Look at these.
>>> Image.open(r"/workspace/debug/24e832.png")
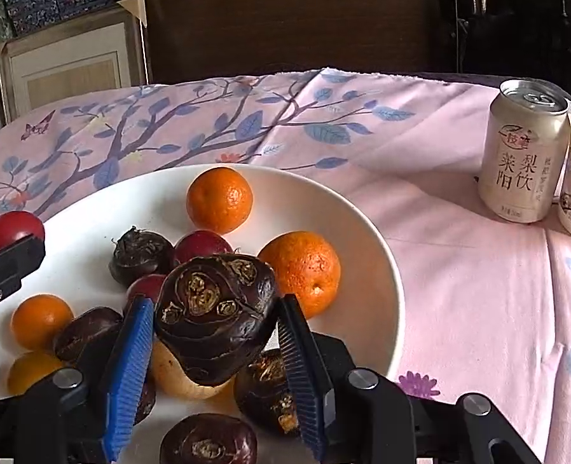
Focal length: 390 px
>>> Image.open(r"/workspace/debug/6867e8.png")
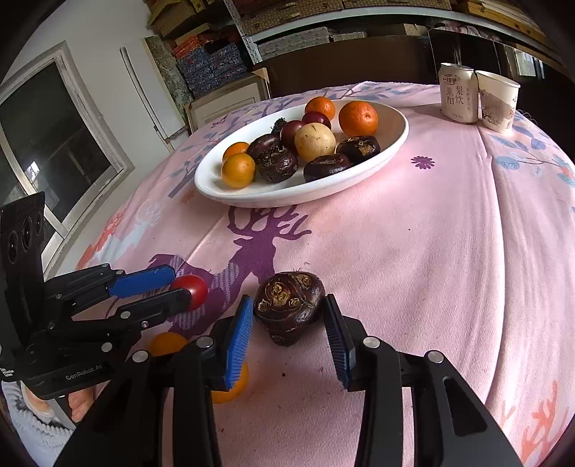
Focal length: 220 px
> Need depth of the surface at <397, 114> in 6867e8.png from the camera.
19.9 centimetres
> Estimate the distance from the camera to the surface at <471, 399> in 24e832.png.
7.6 centimetres
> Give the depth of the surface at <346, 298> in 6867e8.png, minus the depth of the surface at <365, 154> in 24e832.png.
-20.8 centimetres
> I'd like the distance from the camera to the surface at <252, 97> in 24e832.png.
42.8 centimetres
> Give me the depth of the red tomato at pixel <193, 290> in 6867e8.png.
14.5 centimetres
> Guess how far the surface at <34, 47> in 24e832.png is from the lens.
101.1 centimetres
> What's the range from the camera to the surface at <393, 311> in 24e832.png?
18.0 centimetres
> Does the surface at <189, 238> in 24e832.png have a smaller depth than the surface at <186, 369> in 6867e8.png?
No
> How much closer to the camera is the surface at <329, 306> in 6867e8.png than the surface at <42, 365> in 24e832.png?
4.8 centimetres
